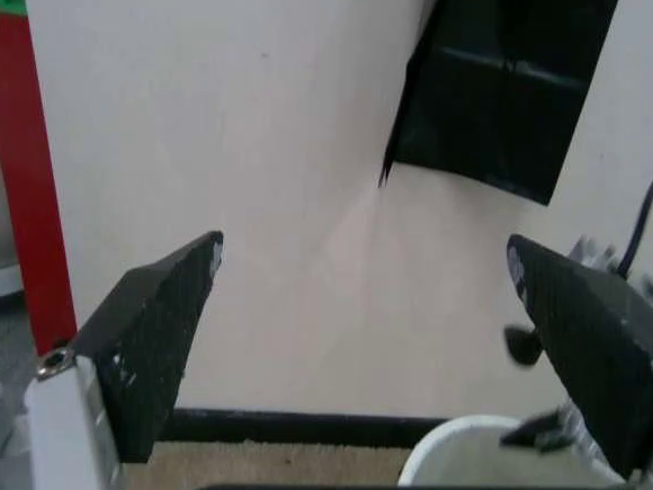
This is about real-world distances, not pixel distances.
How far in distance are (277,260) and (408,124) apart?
0.244m

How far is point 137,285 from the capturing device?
0.092 meters

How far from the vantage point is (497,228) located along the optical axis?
56.8cm

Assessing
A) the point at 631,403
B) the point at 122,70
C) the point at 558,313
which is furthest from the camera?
the point at 122,70

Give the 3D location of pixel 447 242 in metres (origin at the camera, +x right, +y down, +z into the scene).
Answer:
(0.192, -0.003, 0.571)

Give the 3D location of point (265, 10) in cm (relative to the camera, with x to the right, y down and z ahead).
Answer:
(-7.6, -21.9, 45.0)

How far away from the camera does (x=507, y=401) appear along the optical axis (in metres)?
0.684

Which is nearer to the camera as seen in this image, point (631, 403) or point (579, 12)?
point (631, 403)

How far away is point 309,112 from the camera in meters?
0.493

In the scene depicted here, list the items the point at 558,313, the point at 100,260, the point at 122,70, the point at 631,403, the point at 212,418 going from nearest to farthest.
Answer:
the point at 631,403, the point at 558,313, the point at 122,70, the point at 100,260, the point at 212,418

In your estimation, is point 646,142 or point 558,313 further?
point 646,142

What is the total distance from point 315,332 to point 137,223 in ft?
0.981

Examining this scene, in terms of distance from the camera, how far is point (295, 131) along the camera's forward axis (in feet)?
1.643

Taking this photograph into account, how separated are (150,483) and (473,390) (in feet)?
1.877

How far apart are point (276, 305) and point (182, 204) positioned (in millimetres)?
183

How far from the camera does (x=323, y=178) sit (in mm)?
525

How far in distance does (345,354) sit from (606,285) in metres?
0.551

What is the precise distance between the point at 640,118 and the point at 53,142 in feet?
2.714

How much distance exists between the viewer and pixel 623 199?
56.2 centimetres

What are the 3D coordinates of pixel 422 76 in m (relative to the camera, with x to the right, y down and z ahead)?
(0.124, -0.163, 0.462)

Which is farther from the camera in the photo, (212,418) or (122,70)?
(212,418)

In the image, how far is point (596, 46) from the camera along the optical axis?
0.417 metres

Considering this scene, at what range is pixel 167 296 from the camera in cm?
9.3
